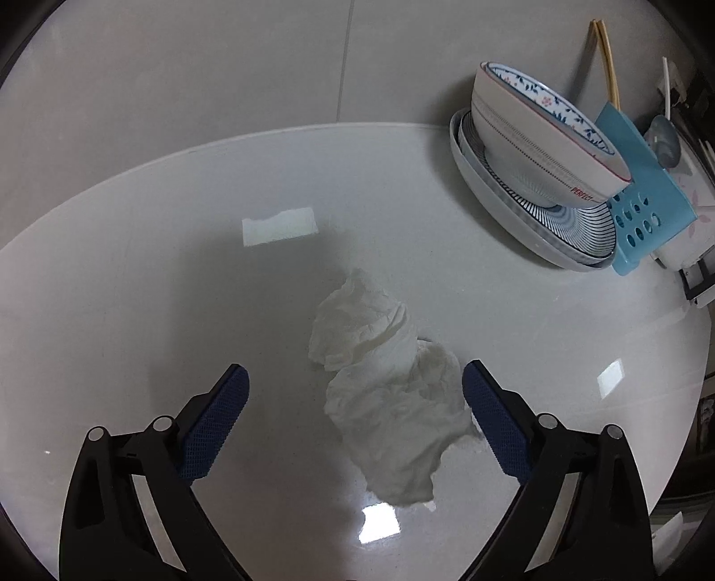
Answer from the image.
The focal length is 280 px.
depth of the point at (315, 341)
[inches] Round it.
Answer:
5 inches.
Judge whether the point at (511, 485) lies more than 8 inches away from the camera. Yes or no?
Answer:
No.
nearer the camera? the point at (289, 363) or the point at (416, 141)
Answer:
The point at (289, 363).
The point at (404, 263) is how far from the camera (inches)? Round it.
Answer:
7 inches.
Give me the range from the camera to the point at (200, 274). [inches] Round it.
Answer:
6 inches.
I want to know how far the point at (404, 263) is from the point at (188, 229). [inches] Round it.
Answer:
6 inches.
